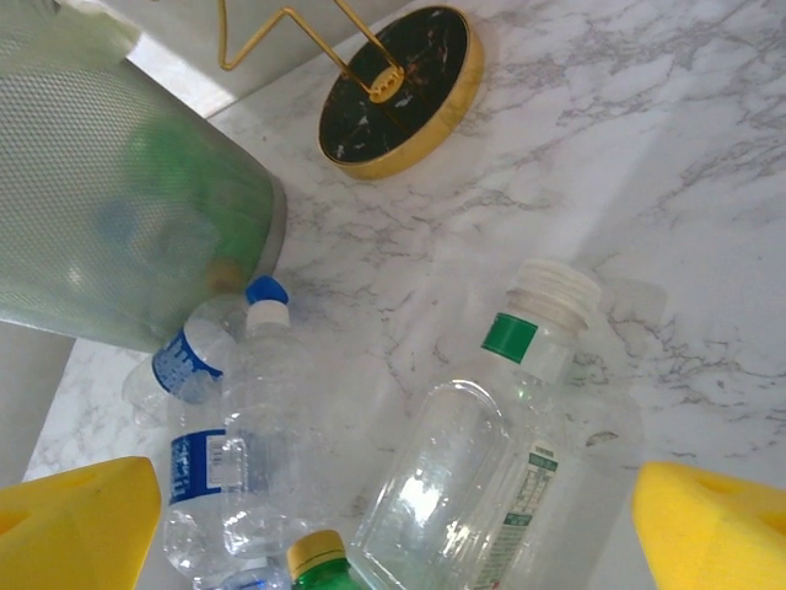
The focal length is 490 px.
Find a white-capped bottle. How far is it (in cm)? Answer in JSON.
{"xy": [448, 519], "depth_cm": 18.7}
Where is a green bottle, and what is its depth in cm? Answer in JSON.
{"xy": [317, 562], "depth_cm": 23.9}
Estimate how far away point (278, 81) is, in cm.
56.9
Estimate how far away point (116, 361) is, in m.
0.56
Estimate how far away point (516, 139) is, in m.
0.32
